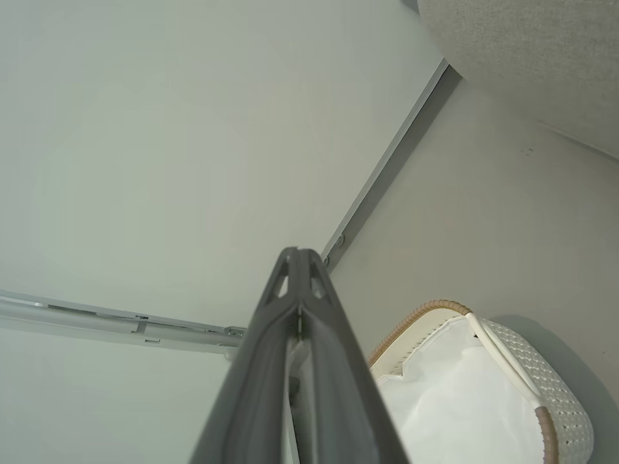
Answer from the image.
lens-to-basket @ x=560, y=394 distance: 34.4 centimetres.
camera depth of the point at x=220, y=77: 59.3 centimetres.
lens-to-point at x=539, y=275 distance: 47.3 centimetres.
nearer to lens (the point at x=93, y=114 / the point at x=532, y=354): The point at x=532, y=354.
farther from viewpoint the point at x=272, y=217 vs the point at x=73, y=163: The point at x=272, y=217.
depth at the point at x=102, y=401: 64.2 centimetres.
